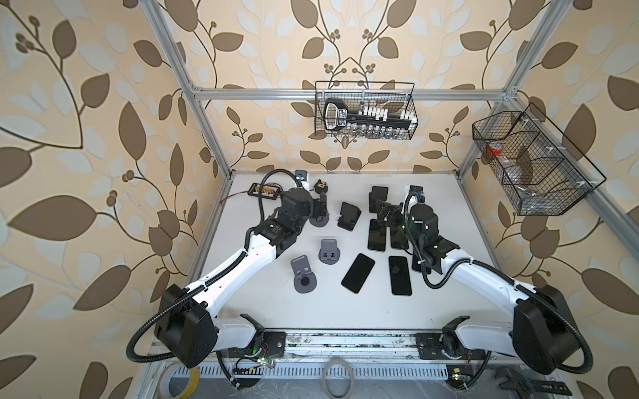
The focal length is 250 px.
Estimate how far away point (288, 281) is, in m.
0.89
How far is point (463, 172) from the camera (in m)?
1.23
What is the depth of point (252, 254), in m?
0.51
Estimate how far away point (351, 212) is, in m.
0.98
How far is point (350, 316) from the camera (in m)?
0.86
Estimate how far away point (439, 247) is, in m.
0.62
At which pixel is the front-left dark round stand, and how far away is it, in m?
(305, 280), 0.877 m
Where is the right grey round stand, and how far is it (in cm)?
(329, 253), 90.0 cm
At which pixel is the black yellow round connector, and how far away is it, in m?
(319, 184), 1.147 m
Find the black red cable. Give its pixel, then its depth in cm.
(237, 193), 114.9 cm
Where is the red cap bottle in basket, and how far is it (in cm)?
(496, 147), 89.3 cm
